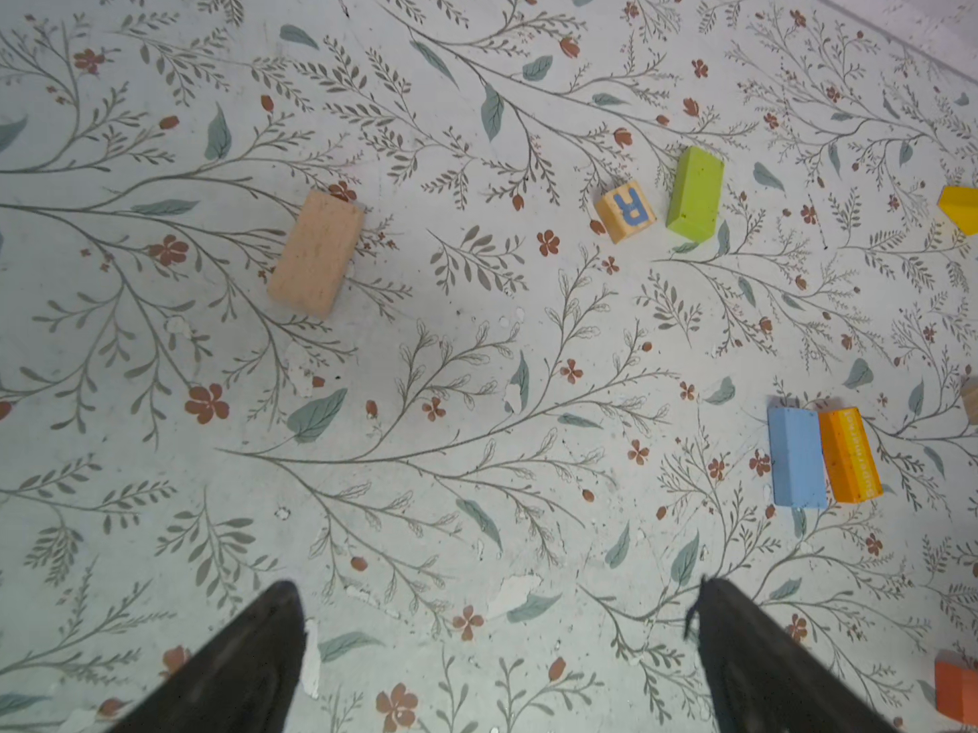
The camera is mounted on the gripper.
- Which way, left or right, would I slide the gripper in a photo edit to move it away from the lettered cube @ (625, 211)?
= left
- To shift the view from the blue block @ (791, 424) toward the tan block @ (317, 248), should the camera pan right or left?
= left
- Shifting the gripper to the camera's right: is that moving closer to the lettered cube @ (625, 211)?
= yes
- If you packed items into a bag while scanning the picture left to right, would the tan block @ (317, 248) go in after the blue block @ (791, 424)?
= no
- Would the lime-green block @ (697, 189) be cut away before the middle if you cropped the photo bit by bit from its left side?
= no
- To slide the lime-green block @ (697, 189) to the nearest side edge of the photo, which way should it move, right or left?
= right
